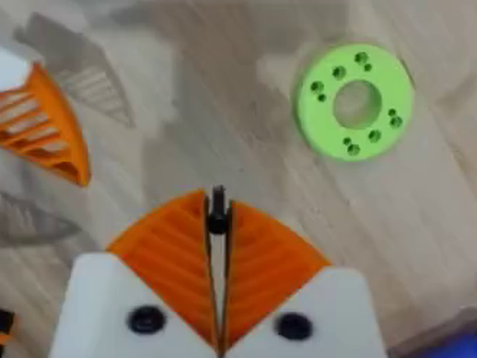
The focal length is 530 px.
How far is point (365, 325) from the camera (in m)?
0.14
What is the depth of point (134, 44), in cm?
39.2
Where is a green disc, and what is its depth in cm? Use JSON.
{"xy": [352, 62], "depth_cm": 38.7}
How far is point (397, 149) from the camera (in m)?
0.43
